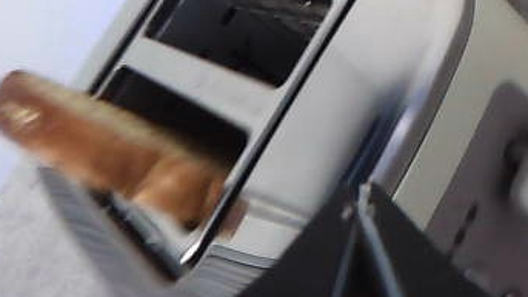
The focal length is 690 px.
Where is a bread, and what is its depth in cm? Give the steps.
Pixel: (103, 146)
Edges: (89, 186), (122, 110)
Apparent span = sqrt((122 - 89)^2 + (186 - 110)^2) = 83 px
True span ≈ 2.9 cm
Distance from the camera = focal length * true span / apparent span = 690 * 2.9 / 83 = 24.1 cm
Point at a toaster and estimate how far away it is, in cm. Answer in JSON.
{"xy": [339, 56], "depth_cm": 21.3}
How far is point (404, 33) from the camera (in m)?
0.200
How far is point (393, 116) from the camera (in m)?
0.189
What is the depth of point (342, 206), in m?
0.116
